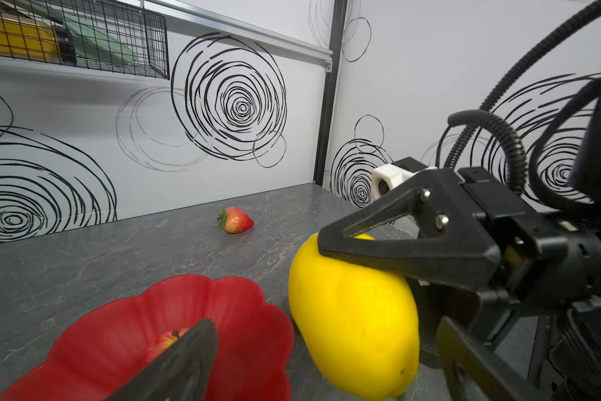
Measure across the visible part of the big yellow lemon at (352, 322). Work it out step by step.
True size ≈ 7.3 cm
Edge pixels: (288, 290), (419, 357)
Size in the image = √((419 − 288)² + (357 − 290)²) = 147 px
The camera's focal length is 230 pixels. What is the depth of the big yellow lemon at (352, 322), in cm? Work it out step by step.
Depth = focal length × true size / size in the image = 230 × 7.3 / 147 = 11.4 cm
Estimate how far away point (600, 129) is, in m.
0.122
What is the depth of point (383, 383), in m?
0.105
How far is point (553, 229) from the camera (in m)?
0.102
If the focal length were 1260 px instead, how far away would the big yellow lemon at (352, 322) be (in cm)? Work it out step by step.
Depth = focal length × true size / size in the image = 1260 × 7.3 / 147 = 62.6 cm
